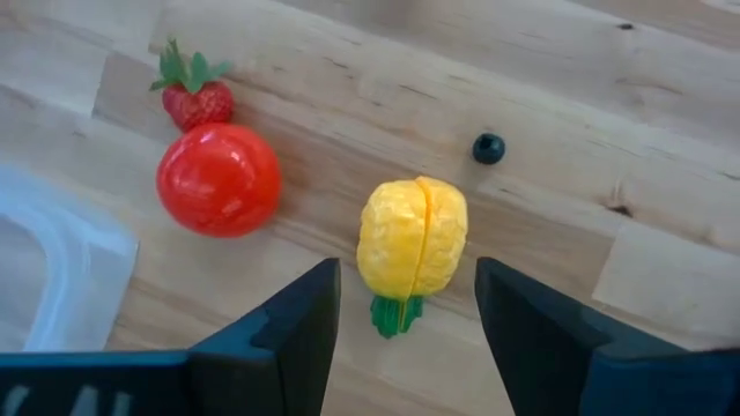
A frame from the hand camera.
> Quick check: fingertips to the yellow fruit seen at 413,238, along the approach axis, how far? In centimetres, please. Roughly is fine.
Roughly 5 cm ahead of the tips.
